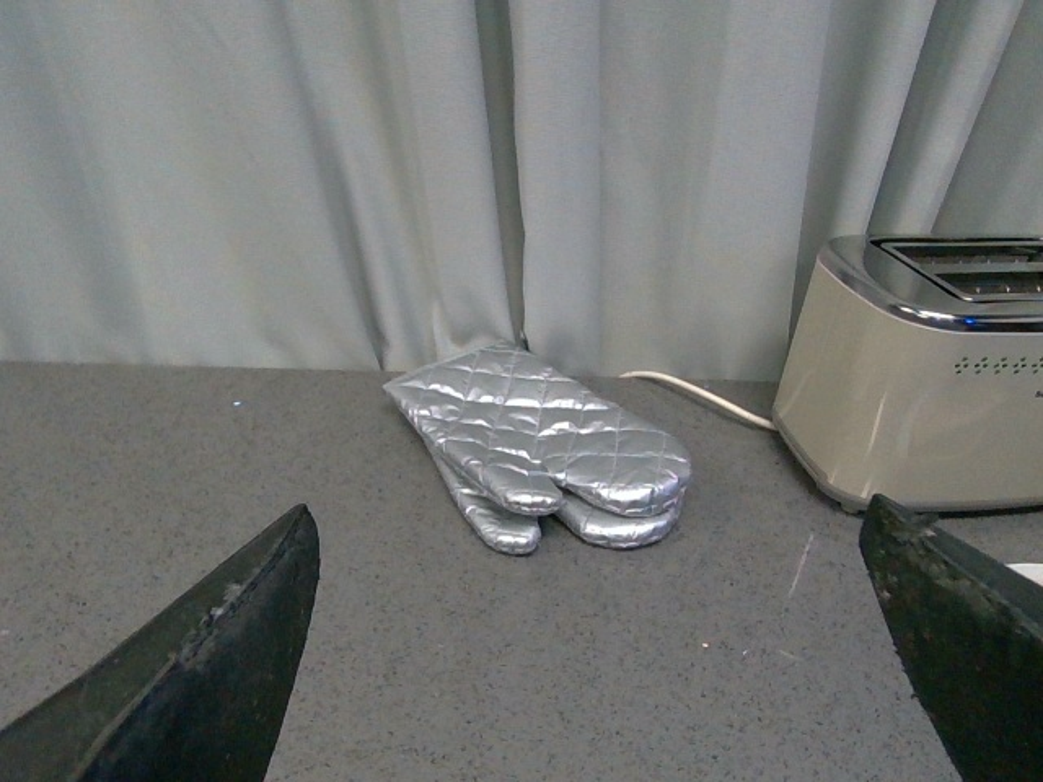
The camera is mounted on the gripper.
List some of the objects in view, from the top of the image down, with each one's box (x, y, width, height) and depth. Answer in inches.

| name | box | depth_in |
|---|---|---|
| white curtain | [0, 0, 1043, 380] | 22.9 |
| white object | [772, 236, 271, 274] | 17.3 |
| silver oven mitt | [385, 344, 304, 203] | 21.4 |

